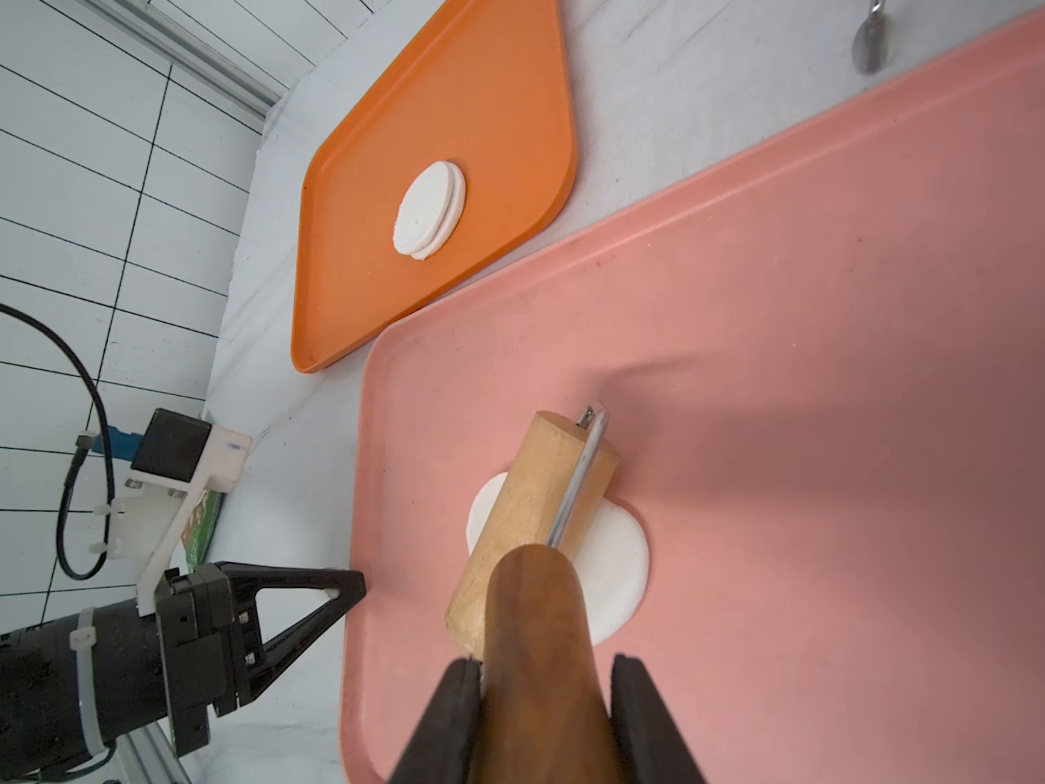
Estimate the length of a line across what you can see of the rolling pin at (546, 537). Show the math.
Actual span ~ 3.6 cm
Edge pixels: (491, 512), (576, 552)
Span in the image = sqrt((576 - 491)**2 + (552 - 512)**2) = 94 px
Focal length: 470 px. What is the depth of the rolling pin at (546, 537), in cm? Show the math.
Depth = focal length * actual span / span in the image = 470 * 3.6 / 94 = 18.0 cm
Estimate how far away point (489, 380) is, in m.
0.261
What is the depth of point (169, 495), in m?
0.239
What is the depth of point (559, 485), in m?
0.170
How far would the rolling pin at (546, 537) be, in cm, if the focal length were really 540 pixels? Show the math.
Depth = focal length * actual span / span in the image = 540 * 3.6 / 94 = 20.7 cm
